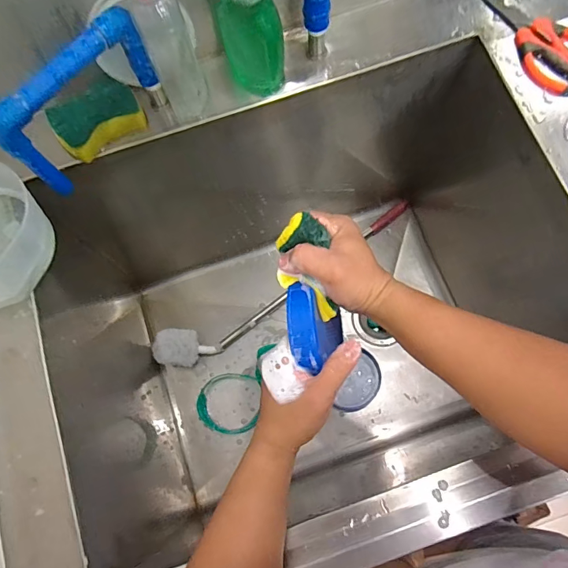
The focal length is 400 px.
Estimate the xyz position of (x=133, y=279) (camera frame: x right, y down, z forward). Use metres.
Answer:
(-0.306, -0.002, 0.840)

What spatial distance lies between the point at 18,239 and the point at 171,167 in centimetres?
46.2

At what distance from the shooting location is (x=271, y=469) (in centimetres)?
32.8

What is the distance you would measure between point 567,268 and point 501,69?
257mm

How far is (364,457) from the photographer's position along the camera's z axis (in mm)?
728

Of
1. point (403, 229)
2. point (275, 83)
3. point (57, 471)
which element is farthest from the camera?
point (403, 229)

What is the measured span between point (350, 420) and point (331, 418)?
0.037 meters

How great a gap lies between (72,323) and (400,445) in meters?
0.595

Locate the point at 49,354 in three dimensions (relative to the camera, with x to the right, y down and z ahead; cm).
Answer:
(-25.4, 8.0, 43.9)

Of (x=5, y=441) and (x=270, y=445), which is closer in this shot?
(x=270, y=445)

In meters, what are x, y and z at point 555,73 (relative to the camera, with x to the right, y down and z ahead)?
(0.324, -0.247, 0.504)

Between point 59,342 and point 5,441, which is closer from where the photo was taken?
point 5,441

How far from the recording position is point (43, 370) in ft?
1.381

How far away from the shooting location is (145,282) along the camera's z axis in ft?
2.840

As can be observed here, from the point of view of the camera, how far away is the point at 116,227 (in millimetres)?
801

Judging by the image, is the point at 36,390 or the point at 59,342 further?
the point at 59,342

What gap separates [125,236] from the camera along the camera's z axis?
81.9cm

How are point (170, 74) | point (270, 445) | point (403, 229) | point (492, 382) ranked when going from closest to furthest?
point (492, 382) → point (270, 445) → point (170, 74) → point (403, 229)

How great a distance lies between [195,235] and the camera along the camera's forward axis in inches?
36.77

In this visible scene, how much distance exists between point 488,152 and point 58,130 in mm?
552

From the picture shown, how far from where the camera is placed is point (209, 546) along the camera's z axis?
0.298m

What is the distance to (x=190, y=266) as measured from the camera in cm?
93.6

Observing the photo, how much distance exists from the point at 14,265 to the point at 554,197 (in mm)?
608
